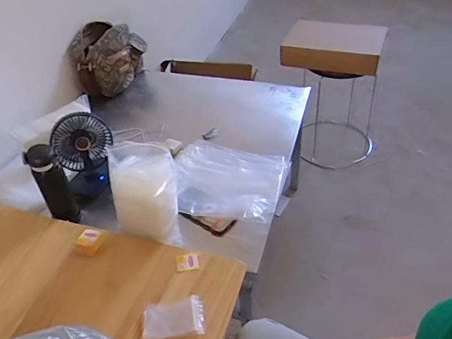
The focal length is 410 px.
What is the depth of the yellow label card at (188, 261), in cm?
83.1
